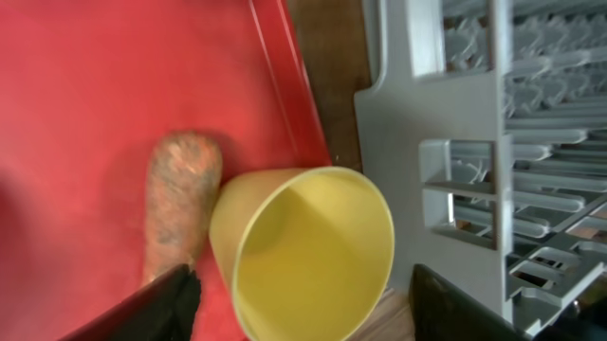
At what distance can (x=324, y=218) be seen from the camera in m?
0.173

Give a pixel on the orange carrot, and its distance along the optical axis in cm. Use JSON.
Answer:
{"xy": [180, 205], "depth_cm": 14.3}

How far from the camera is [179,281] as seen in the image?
0.083 metres

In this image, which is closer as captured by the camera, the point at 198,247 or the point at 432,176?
the point at 198,247

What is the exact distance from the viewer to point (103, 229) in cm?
15.6

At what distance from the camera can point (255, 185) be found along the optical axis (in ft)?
0.435

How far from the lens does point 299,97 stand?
189mm

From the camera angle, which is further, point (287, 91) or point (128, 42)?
point (287, 91)

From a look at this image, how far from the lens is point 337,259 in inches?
6.30

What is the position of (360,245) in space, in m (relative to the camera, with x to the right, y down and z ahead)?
(0.028, 0.037, 0.153)

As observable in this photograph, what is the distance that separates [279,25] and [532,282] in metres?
0.272

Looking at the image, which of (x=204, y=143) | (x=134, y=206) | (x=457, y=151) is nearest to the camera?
(x=204, y=143)

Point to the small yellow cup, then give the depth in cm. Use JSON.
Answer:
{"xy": [303, 251], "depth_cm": 17.7}

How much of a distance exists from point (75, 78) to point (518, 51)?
1.184ft

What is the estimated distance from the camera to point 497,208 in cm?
16.1

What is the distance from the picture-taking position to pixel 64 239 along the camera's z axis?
148 millimetres

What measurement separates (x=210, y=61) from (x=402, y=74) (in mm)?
114

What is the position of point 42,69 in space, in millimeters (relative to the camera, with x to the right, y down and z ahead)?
(-117, -46, 136)

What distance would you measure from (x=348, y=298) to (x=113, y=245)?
4.83 inches
